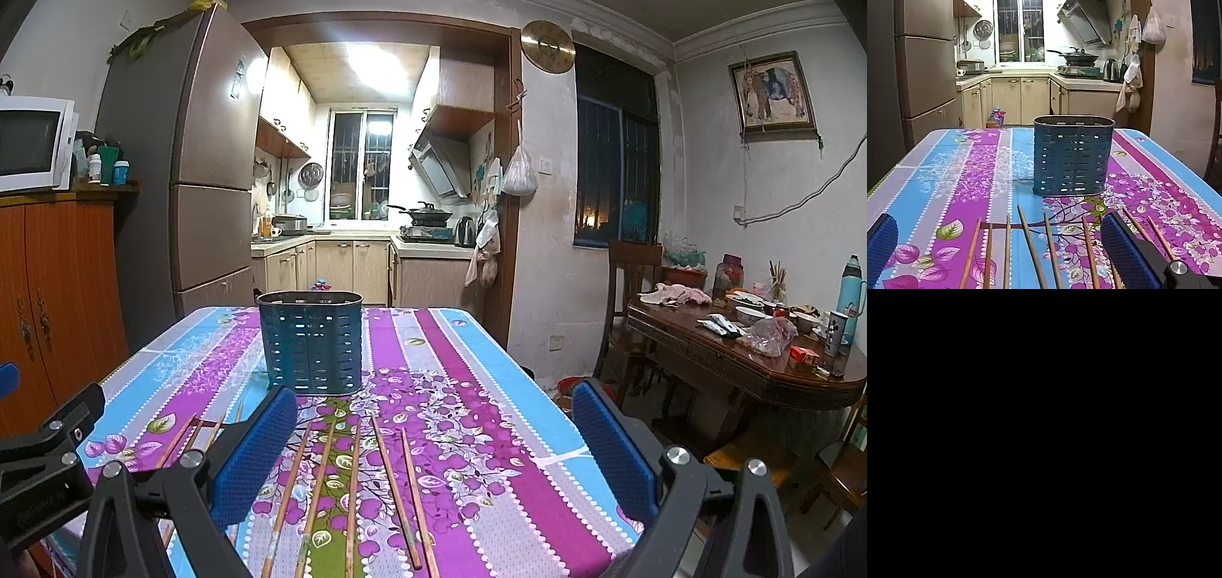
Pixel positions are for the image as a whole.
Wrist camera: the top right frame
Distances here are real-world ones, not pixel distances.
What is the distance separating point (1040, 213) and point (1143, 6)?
66.61 inches

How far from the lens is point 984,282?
27.6 centimetres

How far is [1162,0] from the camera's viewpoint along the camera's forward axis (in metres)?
1.43

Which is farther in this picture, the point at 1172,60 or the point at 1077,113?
the point at 1077,113

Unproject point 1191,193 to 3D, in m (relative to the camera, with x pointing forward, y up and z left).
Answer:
(0.494, -0.109, -0.341)

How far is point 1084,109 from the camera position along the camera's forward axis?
1.94m

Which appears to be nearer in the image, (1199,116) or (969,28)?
(1199,116)

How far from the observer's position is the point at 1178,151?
181.0 cm

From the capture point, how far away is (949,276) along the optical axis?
0.28m

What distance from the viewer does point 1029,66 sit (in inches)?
145.80

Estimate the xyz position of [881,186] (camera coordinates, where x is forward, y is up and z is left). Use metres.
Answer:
(0.471, -0.096, 0.361)

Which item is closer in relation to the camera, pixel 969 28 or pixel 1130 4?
pixel 1130 4

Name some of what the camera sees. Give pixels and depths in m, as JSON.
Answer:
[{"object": "wooden chopsticks", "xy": [1038, 274], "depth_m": 0.297}, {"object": "tall grey fridge", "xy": [901, 25], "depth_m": 0.812}, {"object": "blue slotted utensil holder", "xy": [1071, 156], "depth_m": 0.459}, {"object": "table", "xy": [925, 189], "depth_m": 0.477}]

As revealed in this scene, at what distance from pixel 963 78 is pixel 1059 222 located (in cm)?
247.8

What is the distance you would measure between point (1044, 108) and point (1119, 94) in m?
1.59

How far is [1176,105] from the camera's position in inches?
66.35

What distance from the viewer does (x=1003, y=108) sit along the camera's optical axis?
133.28 inches

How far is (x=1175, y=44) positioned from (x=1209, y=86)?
0.48m
